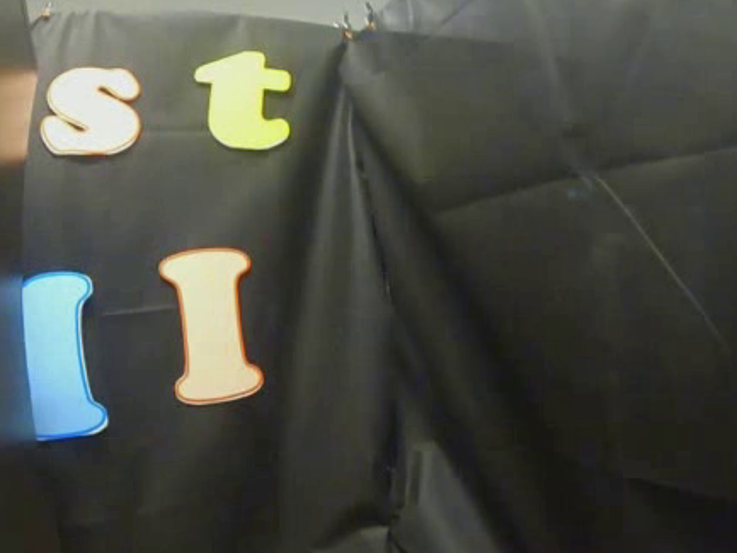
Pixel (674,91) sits 18 in from the camera.
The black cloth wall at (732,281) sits 16 in from the camera.
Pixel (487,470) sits 31 in from the camera.
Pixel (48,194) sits 33 in from the camera.
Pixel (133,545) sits 30 in from the camera.
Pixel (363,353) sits 39 in from the camera.
